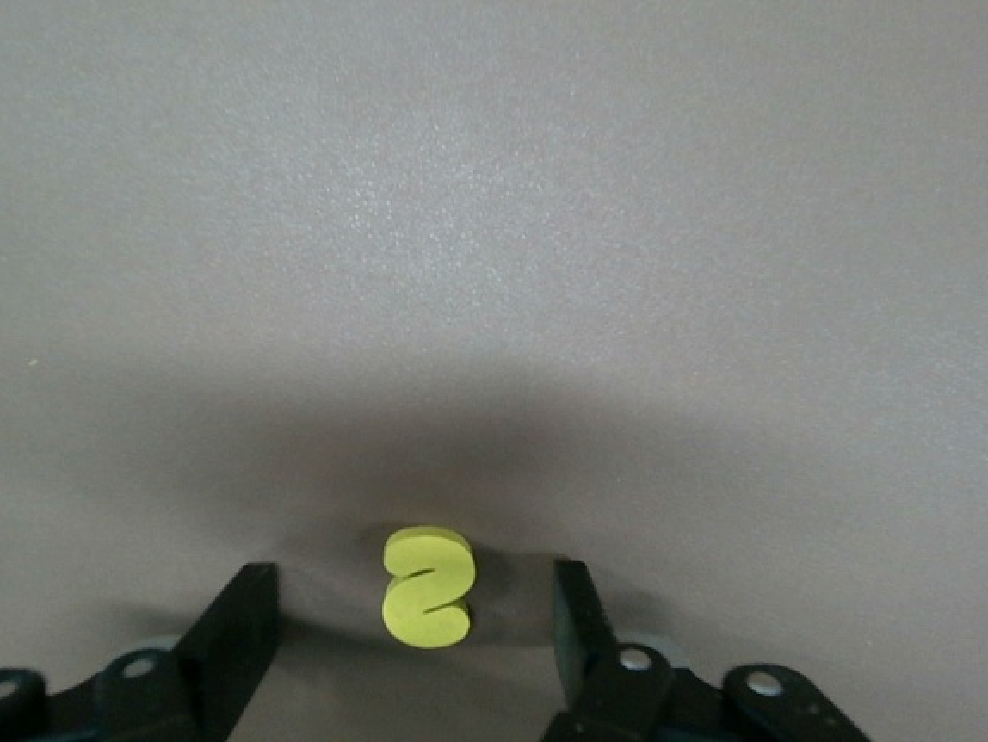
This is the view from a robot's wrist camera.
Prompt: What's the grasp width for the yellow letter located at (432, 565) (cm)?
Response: Best guess: 1.7 cm.

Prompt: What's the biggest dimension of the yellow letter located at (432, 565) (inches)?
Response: Best guess, 1.0 in.

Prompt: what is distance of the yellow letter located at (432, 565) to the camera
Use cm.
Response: 14.3 cm, roughly.

